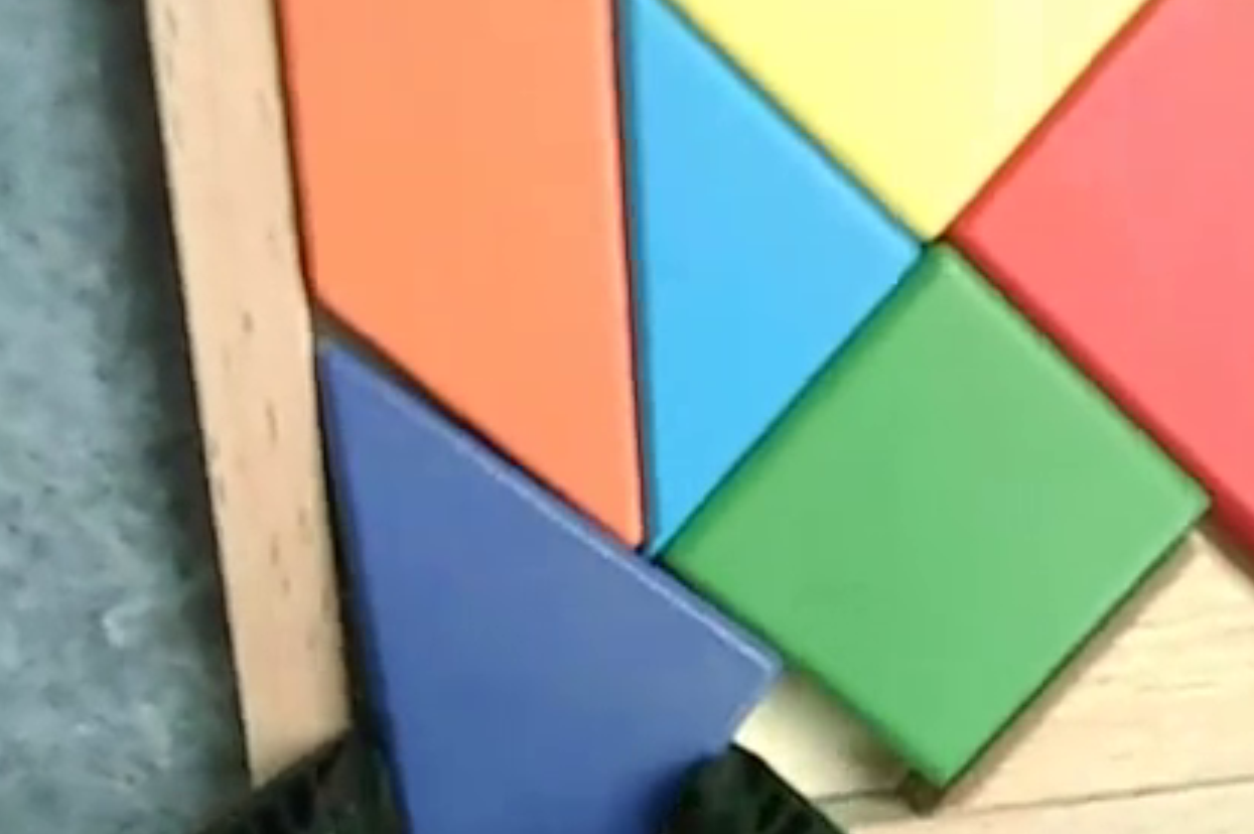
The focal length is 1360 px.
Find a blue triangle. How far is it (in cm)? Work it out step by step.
Position in the image: (769, 255)
Edge pixels: (636, 259), (914, 243)
Span in the image = sqrt((914 - 636)^2 + (259 - 243)^2) = 278 px
Physical span ≈ 2.3 cm
Depth = focal length * physical span / span in the image = 1360 * 2.3 / 278 = 11.3 cm
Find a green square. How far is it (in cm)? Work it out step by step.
Position in the image: (950, 509)
Edge pixels: (810, 672), (1075, 370)
Span in the image = sqrt((1075 - 810)^2 + (672 - 370)^2) = 402 px
Physical span ≈ 3.4 cm
Depth = focal length * physical span / span in the image = 1360 * 3.4 / 402 = 11.5 cm
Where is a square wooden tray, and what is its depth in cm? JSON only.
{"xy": [1213, 744], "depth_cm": 12.6}
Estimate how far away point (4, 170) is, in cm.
11.0
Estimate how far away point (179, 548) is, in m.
0.119
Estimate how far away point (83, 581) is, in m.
0.119
